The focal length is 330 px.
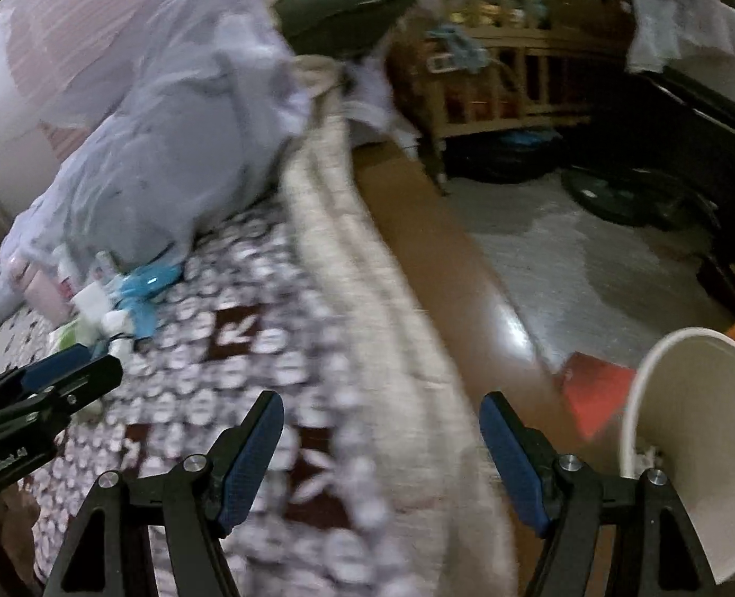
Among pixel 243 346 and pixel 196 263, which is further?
pixel 196 263

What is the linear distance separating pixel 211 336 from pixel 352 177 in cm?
21.3

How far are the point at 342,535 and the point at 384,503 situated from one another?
0.03 m

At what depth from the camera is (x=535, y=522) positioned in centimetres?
5.7

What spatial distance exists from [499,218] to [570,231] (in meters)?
0.22

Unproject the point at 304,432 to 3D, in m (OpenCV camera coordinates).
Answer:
(-0.036, 0.074, 0.169)

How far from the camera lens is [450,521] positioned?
107 mm

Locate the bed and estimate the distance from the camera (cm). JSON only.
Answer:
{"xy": [374, 307], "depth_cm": 17.6}

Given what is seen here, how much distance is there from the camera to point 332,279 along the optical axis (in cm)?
19.1

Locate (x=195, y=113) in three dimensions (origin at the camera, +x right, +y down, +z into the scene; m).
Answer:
(-0.164, -0.178, 0.243)

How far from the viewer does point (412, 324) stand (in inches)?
6.76

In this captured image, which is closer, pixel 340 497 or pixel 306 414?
pixel 340 497

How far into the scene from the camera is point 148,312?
0.964 feet

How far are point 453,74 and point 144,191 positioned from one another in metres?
0.81

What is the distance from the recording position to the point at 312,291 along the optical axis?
0.664 ft

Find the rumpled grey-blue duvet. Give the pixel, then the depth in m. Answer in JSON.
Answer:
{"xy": [172, 160], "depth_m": 0.263}

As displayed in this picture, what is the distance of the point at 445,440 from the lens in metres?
0.13

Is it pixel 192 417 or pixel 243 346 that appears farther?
pixel 243 346

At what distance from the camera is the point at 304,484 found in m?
0.15
